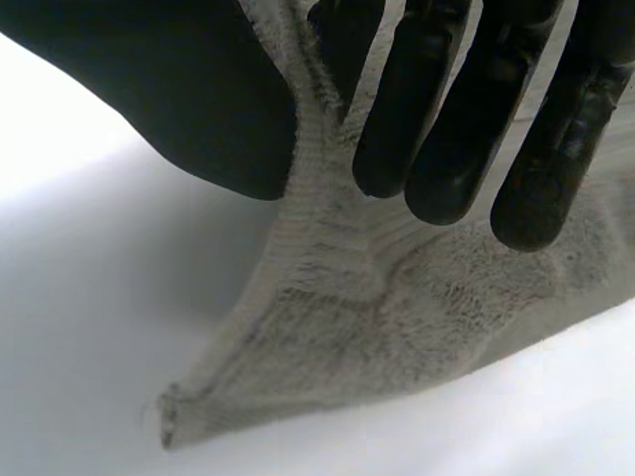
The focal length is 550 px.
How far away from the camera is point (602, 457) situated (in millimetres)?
286

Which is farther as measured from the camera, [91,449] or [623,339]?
[623,339]

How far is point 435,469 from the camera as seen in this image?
0.834 ft

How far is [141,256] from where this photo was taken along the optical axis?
231 millimetres

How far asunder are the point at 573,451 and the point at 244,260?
203mm

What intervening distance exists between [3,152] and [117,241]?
5.5 cm

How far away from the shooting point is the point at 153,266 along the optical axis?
0.760 ft

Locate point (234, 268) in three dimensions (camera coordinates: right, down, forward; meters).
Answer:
(-0.036, 0.014, 0.241)

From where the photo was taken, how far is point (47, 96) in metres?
0.23

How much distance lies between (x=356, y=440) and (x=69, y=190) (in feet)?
0.53

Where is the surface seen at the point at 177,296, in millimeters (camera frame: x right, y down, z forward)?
(-58, 24, 232)

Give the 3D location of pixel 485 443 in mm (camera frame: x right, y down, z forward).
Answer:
(84, 103, 265)

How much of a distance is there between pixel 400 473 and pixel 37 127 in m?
0.22

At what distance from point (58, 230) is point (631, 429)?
1.024ft

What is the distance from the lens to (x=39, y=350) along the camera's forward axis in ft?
0.70

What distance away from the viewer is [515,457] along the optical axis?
269 mm

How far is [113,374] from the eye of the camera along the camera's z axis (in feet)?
0.72

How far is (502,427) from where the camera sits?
0.27 meters

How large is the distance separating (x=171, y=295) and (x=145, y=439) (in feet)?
0.19
